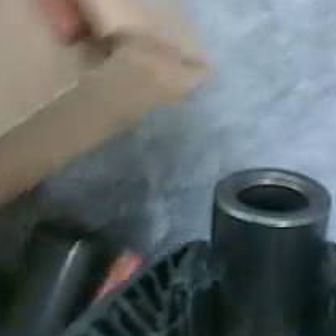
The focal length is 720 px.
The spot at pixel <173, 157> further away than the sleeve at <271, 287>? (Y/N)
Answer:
Y
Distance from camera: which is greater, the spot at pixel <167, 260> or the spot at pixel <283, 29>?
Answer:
spot at pixel <283, 29>
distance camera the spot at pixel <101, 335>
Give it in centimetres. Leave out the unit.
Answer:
10.4
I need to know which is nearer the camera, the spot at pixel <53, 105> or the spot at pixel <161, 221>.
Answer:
spot at pixel <53, 105>
